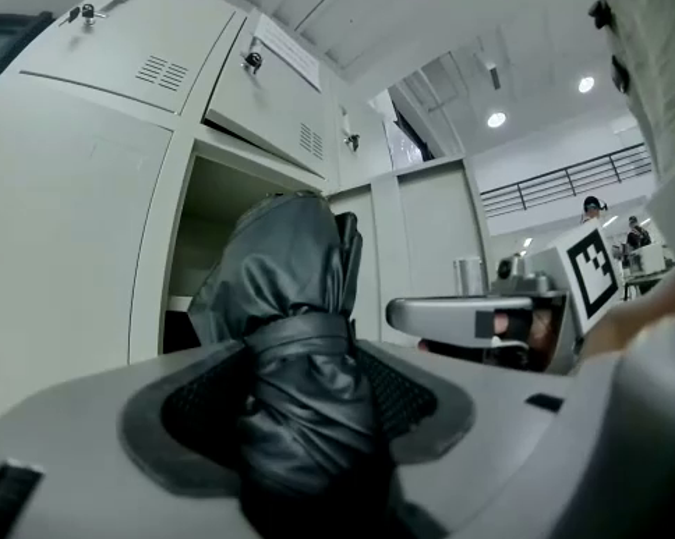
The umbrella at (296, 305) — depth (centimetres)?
The camera is 11.0 cm from the umbrella at (296, 305).
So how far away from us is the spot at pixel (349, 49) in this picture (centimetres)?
The depth is 108.3 cm.
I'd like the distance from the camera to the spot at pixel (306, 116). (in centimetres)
Depth: 35.7 cm.
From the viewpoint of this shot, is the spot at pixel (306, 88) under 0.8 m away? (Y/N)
Y
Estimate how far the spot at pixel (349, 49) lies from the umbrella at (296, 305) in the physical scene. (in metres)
It's about 1.906 m.
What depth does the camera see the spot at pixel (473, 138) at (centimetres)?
414.2 cm from the camera.
